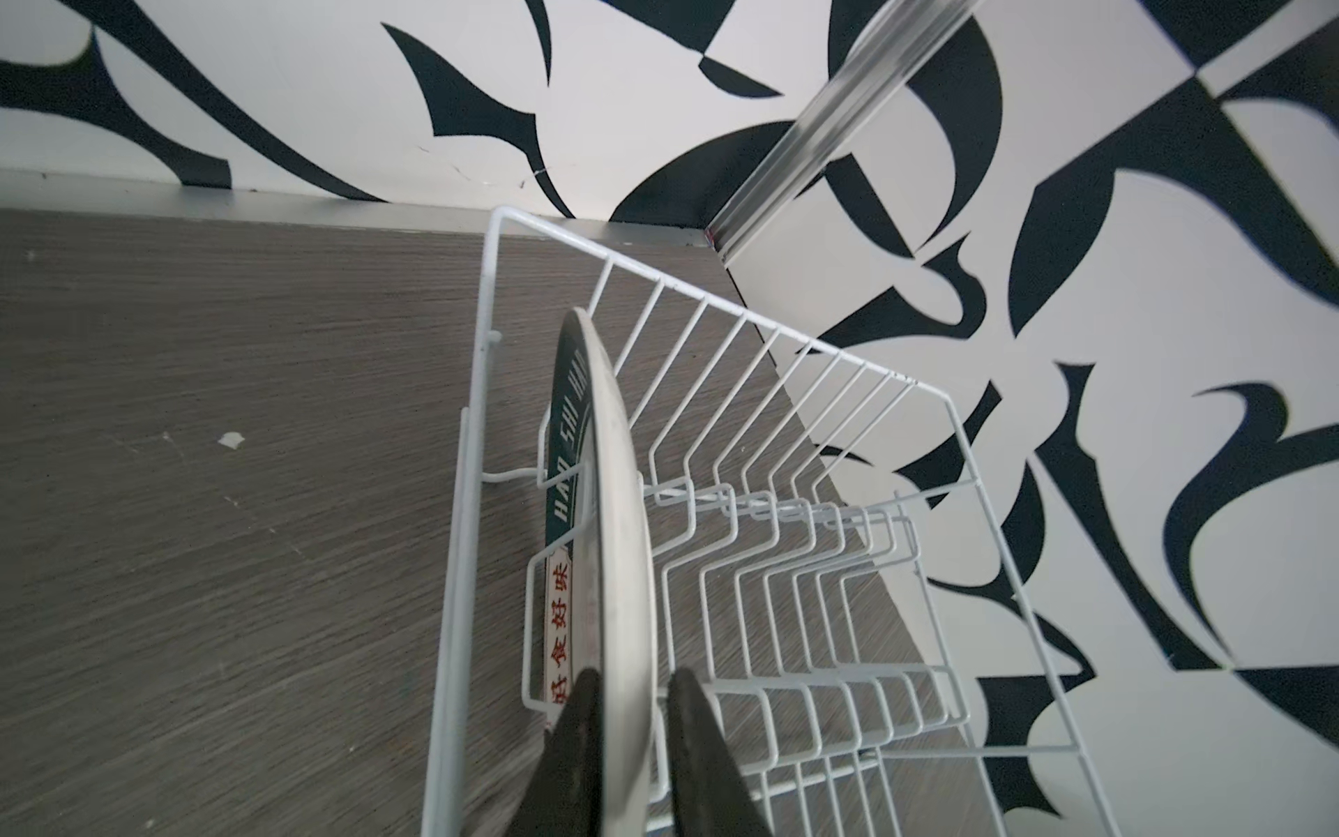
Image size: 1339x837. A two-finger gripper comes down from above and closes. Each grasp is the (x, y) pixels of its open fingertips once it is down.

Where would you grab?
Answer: [[636, 300], [645, 354]]

